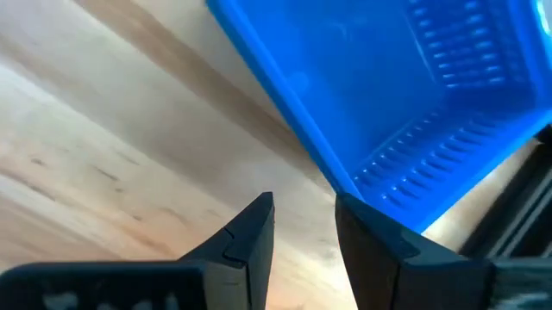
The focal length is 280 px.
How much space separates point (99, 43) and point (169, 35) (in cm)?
3.4

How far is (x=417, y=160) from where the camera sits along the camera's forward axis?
0.172m

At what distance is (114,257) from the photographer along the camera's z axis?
0.160m

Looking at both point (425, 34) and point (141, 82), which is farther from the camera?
point (425, 34)

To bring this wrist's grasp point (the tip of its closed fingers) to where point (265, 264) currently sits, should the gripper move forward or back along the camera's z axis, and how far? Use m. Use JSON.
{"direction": "back", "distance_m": 0.030}

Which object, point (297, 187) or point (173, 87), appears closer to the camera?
point (173, 87)

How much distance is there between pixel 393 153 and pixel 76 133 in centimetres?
18.6

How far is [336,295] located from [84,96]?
20.8 centimetres

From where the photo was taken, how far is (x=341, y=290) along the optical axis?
0.688 ft

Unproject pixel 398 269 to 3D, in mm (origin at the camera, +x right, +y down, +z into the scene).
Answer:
(26, 25, 61)

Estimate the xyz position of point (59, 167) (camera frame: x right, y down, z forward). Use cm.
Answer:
(-11.5, 0.6, 14.3)

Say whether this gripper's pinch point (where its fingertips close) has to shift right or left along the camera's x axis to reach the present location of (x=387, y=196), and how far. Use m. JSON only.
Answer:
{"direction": "right", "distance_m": 0.052}

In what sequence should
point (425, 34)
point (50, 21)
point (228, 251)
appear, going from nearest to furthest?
1. point (228, 251)
2. point (50, 21)
3. point (425, 34)

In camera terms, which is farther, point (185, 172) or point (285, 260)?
point (285, 260)

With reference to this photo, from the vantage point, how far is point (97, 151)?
0.147 m

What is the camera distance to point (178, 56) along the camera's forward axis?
0.489ft

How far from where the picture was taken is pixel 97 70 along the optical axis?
140mm

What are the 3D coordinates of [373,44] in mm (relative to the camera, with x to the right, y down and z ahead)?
(59, -71, 176)

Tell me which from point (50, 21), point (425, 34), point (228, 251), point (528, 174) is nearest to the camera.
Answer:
point (228, 251)

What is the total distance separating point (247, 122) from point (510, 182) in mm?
230

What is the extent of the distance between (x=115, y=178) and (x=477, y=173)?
19.5 centimetres

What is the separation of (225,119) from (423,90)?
0.450ft

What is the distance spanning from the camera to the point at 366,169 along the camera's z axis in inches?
7.33

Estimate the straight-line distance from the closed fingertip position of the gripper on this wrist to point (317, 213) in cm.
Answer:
8.6

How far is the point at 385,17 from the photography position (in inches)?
6.89

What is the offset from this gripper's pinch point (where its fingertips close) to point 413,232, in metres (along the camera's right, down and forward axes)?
(0.024, 0.001, -0.037)

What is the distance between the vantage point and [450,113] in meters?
0.188
